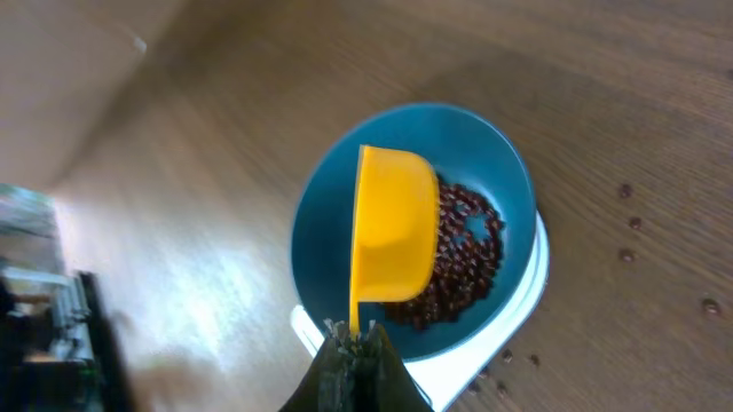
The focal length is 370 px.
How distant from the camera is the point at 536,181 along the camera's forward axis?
0.30 m

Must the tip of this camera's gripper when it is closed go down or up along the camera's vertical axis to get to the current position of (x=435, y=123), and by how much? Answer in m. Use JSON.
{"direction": "up", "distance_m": 0.093}

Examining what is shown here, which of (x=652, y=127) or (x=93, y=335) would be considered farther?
(x=93, y=335)

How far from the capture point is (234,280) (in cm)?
43.7

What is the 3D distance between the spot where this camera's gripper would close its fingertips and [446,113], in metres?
0.19

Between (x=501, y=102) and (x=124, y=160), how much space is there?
2.186 feet

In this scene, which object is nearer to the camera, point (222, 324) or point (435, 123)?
point (435, 123)

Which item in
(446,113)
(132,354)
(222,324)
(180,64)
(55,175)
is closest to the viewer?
(446,113)

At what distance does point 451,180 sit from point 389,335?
0.12 meters

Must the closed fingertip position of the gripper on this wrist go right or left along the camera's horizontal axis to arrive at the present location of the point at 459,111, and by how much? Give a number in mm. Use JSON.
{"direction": "right", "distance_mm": 62}

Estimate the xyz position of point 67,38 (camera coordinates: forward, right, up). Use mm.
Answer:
(707, -569, 321)

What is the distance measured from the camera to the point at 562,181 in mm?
292

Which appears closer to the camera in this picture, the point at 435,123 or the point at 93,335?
the point at 435,123

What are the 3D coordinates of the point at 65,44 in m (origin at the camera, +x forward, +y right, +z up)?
(0.710, -0.574, 0.312)

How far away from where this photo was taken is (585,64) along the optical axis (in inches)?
12.38

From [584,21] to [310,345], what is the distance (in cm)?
38.1

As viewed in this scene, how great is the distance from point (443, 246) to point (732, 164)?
0.642ft

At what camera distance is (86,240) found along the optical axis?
65.7cm

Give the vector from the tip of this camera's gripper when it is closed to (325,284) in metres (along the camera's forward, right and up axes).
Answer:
(0.181, -0.028, -0.024)

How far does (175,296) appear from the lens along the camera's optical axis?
480 mm

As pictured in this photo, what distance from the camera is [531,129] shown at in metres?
0.32

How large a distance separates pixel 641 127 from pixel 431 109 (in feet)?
0.54

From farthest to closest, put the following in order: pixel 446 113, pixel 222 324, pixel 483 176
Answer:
pixel 222 324
pixel 483 176
pixel 446 113

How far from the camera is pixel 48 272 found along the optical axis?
2.20 meters

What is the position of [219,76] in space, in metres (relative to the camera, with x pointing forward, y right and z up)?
(0.613, -0.239, 0.214)

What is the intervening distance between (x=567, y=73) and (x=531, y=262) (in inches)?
7.06

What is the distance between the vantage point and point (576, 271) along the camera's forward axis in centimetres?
26.7
